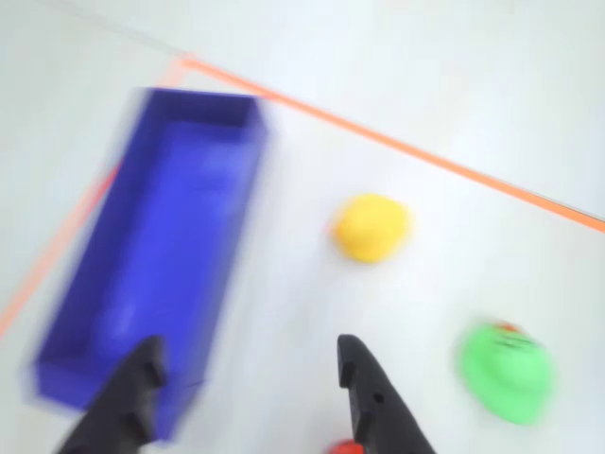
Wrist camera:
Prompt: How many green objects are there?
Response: One

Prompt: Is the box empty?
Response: Yes, the box looks empty.

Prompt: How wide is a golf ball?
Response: About 4.3 cm

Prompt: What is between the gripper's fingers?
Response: A red object

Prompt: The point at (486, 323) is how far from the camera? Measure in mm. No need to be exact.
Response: 237 mm

